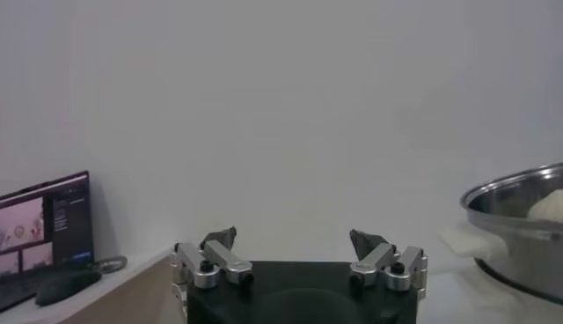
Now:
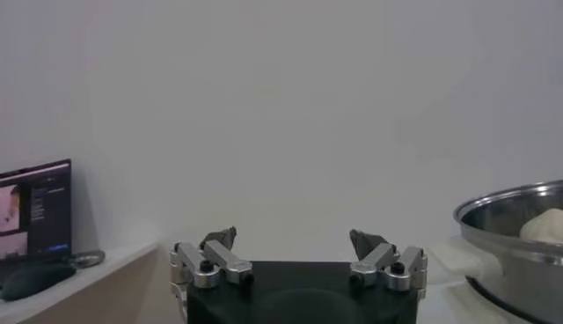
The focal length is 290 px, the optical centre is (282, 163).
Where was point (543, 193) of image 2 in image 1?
[547, 176]
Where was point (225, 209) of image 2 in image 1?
[238, 211]
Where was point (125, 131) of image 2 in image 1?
[138, 141]
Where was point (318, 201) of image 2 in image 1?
[328, 197]
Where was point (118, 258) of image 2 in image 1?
[139, 262]
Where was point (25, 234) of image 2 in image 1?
[50, 244]
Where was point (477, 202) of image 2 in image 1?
[483, 189]
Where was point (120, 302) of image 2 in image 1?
[143, 305]
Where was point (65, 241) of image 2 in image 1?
[88, 249]
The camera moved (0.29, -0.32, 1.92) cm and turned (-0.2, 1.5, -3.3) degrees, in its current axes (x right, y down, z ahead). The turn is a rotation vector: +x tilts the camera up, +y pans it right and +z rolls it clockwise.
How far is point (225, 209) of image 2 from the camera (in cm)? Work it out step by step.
Same point in image 1: (238, 211)
Lens distortion: small
Without the rotation = (238, 211) rotated by (0.2, -1.5, 3.3) degrees = (228, 207)
Disparity in x = 228 - 225 = 3 px, too small to triangulate
Estimated depth: about 70.1 cm
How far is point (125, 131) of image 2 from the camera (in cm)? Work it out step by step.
Same point in image 1: (138, 141)
Lens distortion: small
Without the rotation = (138, 141) rotated by (0.2, -1.5, 3.3) degrees = (130, 131)
Disparity in x = 130 - 125 = 5 px, too small to triangulate
Estimated depth: about 73.4 cm
